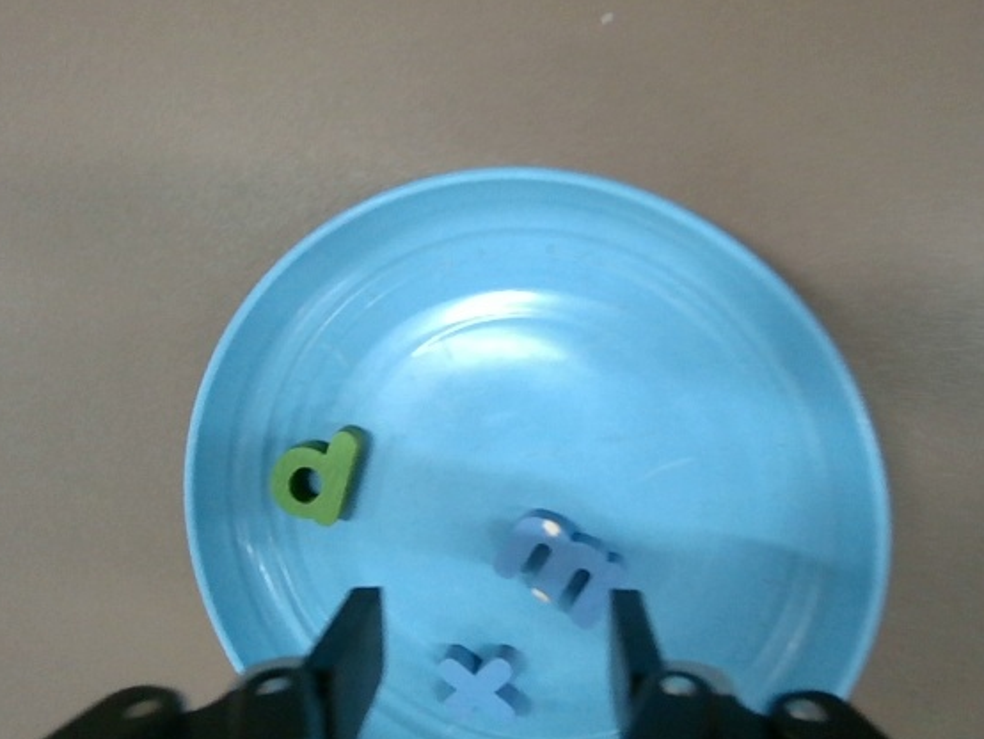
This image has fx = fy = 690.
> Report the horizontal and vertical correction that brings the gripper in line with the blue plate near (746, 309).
Slide 2.5 inches to the right and 3.2 inches up.
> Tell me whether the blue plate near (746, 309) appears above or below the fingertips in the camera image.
In the camera image, the blue plate near (746, 309) is above the fingertips.
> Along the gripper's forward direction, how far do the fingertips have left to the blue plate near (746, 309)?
Roughly 0.8 inches ahead of the tips.
